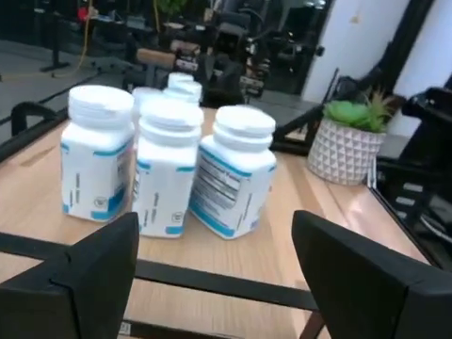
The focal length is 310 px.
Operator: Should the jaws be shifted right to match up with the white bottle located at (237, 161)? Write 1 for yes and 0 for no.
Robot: 1
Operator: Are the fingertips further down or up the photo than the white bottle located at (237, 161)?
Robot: The fingertips are further down in the photo.
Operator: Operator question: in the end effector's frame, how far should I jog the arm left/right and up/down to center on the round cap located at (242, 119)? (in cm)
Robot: In the end effector's frame, pointing the fingers straight at the round cap located at (242, 119) calls for a shift of 2.5 centimetres to the right and 2.1 centimetres up.
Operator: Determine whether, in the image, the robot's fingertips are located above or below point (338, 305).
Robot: In the image, the robot's fingertips are above point (338, 305).
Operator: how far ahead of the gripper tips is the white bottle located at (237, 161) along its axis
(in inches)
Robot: Looks like 3.4 inches.
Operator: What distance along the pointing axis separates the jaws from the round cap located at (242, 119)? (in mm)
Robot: The round cap located at (242, 119) is 100 millimetres ahead.
